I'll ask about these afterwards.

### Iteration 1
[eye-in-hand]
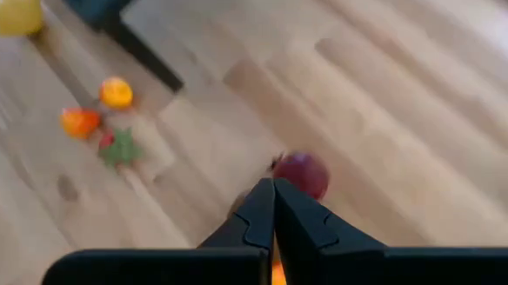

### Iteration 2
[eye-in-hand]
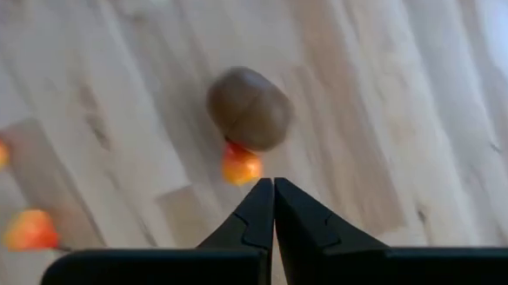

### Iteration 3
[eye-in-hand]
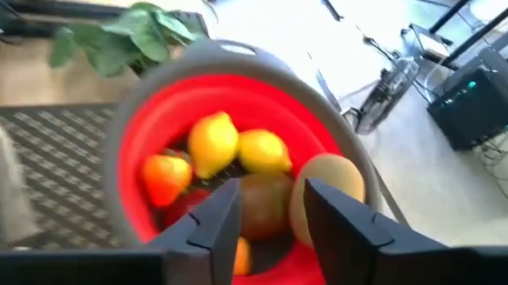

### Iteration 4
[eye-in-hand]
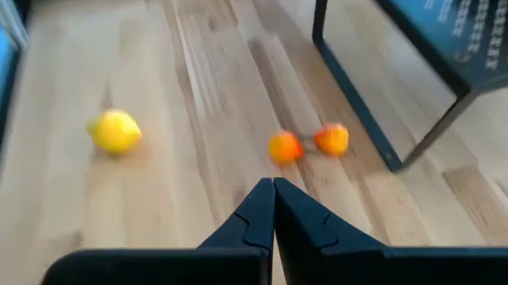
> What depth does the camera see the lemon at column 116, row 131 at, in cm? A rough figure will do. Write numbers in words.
twenty-eight centimetres
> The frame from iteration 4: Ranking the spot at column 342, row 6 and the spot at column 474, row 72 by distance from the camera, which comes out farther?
the spot at column 342, row 6
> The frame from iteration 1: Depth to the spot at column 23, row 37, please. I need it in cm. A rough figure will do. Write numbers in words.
thirty-four centimetres
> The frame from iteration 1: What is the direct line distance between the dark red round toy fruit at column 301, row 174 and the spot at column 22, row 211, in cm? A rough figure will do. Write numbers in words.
thirty centimetres
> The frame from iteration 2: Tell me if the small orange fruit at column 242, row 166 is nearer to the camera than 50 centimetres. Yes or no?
yes
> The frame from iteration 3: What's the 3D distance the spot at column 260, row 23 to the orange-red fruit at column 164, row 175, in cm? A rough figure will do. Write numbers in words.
two hundred twenty-three centimetres
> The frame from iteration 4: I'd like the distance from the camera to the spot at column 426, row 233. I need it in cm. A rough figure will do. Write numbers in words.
twenty-five centimetres
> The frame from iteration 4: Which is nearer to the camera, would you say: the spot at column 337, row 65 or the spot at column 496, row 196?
the spot at column 496, row 196
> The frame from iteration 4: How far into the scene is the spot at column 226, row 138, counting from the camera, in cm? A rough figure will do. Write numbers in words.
thirty-two centimetres
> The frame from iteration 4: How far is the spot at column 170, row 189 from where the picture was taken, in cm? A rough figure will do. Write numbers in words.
twenty-nine centimetres
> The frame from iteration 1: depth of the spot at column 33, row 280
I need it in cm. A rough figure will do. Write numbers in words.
twenty-eight centimetres
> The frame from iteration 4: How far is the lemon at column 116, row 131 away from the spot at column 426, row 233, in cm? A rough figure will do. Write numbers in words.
thirty-one centimetres
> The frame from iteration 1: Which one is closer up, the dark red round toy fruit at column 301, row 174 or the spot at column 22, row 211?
the dark red round toy fruit at column 301, row 174
